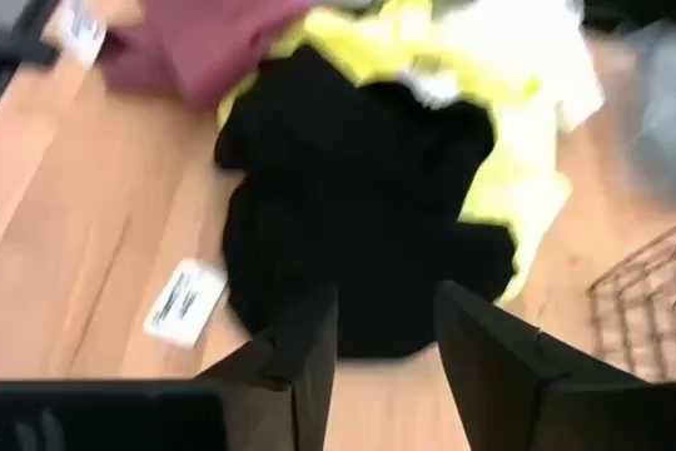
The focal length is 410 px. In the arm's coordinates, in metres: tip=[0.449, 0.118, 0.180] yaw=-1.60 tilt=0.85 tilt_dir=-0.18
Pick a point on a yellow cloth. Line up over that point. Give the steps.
Yellow cloth: pixel (377, 45)
Going straight down, the gripper lands at: (312, 380)
Offset right in the picture ≈ 0.025 m
Offset up in the picture ≈ 0.206 m
Picture right, in the arm's axes = (cos(yaw), sin(yaw)) = (cos(-1.60), sin(-1.60)) = (-0.029, -1.000)
Picture up, in the arm's axes = (-sin(yaw), cos(yaw)) = (1.000, -0.029)
Move = offset right × picture right + offset up × picture up = 0.025 × (-0.029, -1.000) + 0.206 × (1.000, -0.029) = (0.205, -0.031) m
New position = tip + move = (0.449, 0.118) + (0.205, -0.031) = (0.654, 0.087) m
Distance to move = √(0.205² + (-0.031)²) = 0.207 m
Lined up before the move (within 0.02 m)? 0.207 ≥ 0.02, so no
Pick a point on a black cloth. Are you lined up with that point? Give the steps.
Black cloth: pixel (358, 160)
Going straight down, the gripper lands at: (312, 380)
Offset right in the picture ≈ 0.010 m
Offset up in the picture ≈ 0.102 m
Picture right, in the arm's axes = (cos(yaw), sin(yaw)) = (cos(-1.60), sin(-1.60)) = (-0.029, -1.000)
Picture up, in the arm's axes = (-sin(yaw), cos(yaw)) = (1.000, -0.029)
Move = offset right × picture right + offset up × picture up = 0.010 × (-0.029, -1.000) + 0.102 × (1.000, -0.029) = (0.102, -0.013) m
New position = tip + move = (0.449, 0.118) + (0.102, -0.013) = (0.551, 0.105) m
Distance to move = √(0.102² + (-0.013)²) = 0.103 m
Lined up (within 0.02 m)? 0.103 ≥ 0.02, so no
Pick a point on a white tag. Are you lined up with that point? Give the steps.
White tag: pixel (185, 302)
Going straight down, the gripper lands at: (312, 380)
Offset right in the picture ≈ -0.086 m
Offset up in the picture ≈ 0.044 m
Picture right, in the arm's axes = (cos(yaw), sin(yaw)) = (cos(-1.60), sin(-1.60)) = (-0.029, -1.000)
Picture up, in the arm's axes = (-sin(yaw), cos(yaw)) = (1.000, -0.029)
Move = offset right × picture right + offset up × picture up = -0.086 × (-0.029, -1.000) + 0.044 × (1.000, -0.029) = (0.046, 0.085) m
New position = tip + move = (0.449, 0.118) + (0.046, 0.085) = (0.495, 0.203) m
Distance to move = √(0.046² + 0.085²) = 0.097 m
Lined up (within 0.02 m)? 0.097 ≥ 0.02, so no
